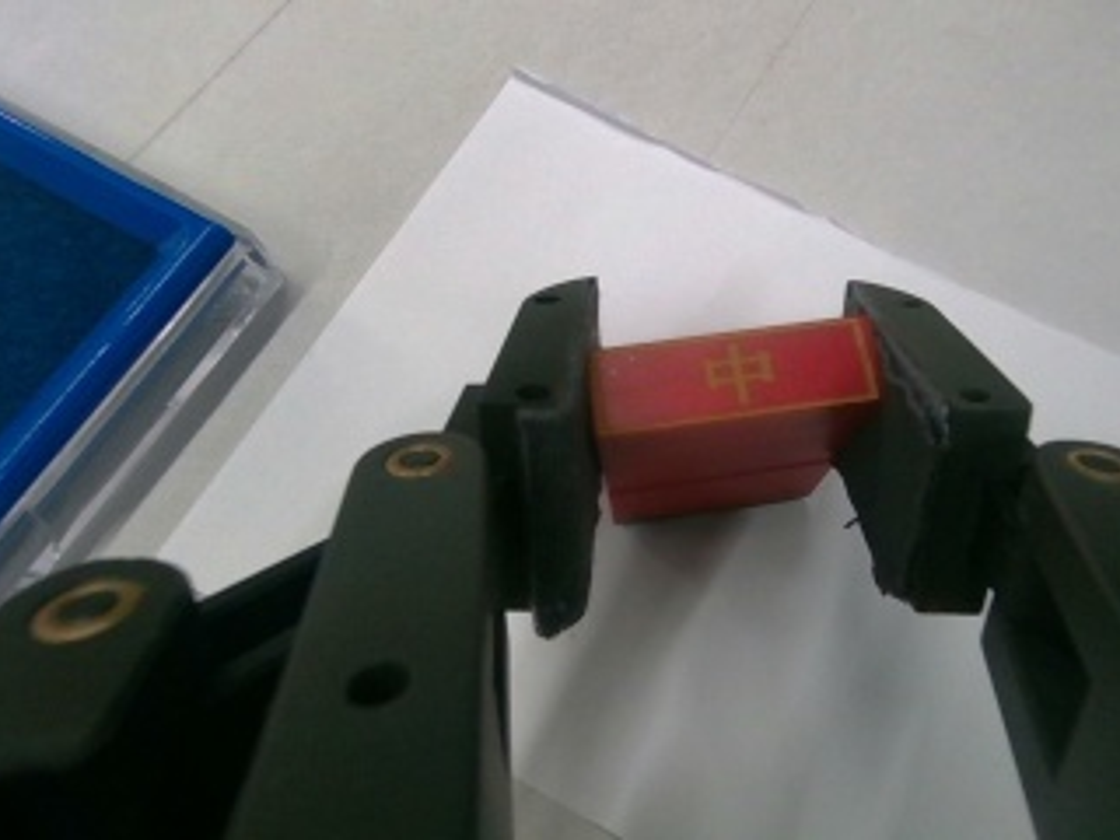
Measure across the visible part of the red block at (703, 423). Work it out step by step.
True size ≈ 3.0 cm
Opposite edges: (600, 437), (878, 401)
Size in pixels = sqrt((878 - 600)^2 + (437 - 401)^2) = 280 px
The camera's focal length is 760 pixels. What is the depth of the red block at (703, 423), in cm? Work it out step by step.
Distance from the camera = focal length * true size / size in pixels = 760 * 3.0 / 280 = 8.1 cm
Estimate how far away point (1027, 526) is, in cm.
7.0
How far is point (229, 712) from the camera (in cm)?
6.0
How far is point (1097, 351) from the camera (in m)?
0.135
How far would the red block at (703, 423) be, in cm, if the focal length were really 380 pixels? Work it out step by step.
Distance from the camera = focal length * true size / size in pixels = 380 * 3.0 / 280 = 4.1 cm
